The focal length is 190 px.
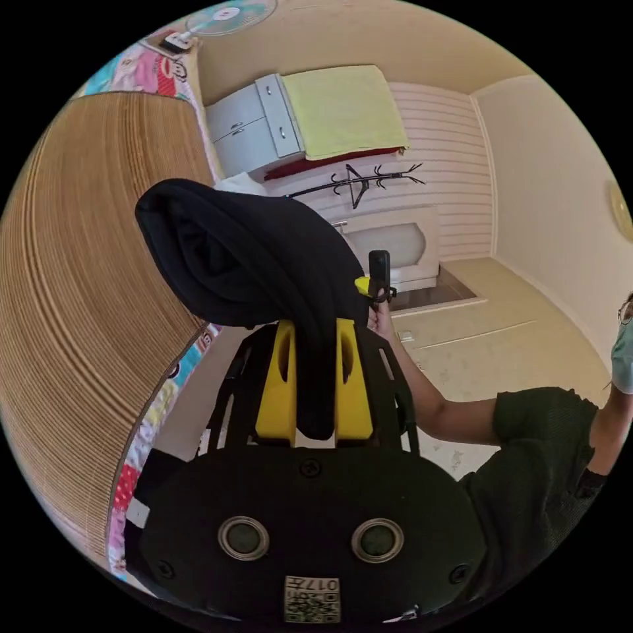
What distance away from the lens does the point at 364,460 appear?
0.155ft

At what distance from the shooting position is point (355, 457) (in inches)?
1.90

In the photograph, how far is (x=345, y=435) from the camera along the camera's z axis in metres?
0.06

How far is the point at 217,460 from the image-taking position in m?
0.04

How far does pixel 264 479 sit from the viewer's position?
4.2cm

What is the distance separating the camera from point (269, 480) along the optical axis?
42 millimetres

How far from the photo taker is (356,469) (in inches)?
1.77

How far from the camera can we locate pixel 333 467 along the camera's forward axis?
1.80 inches
